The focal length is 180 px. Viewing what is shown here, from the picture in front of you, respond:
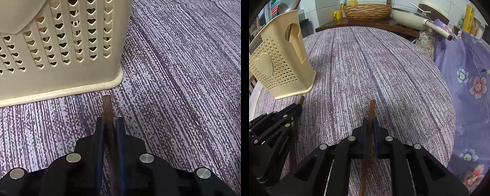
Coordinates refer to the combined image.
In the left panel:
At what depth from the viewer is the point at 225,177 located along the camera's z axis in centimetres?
11.3

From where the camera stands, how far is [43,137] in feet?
0.40

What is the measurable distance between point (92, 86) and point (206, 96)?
0.10 meters

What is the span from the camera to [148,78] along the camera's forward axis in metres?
0.15

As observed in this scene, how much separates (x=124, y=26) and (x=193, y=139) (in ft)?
0.31

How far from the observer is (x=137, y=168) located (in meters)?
0.08

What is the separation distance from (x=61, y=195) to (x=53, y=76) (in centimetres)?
8.3

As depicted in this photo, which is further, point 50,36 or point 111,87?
point 111,87

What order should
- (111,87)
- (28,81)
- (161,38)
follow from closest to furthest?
(28,81)
(111,87)
(161,38)

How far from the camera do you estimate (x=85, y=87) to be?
0.455ft

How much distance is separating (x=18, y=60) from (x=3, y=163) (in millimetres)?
76

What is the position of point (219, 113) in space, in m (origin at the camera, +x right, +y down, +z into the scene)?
(0.085, 0.015, 0.141)

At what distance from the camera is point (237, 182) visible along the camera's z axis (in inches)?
4.35

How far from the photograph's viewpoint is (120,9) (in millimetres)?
86

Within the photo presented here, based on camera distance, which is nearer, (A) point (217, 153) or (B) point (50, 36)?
(B) point (50, 36)

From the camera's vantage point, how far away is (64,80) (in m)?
0.13

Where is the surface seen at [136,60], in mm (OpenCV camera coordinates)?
(14, -34, 163)
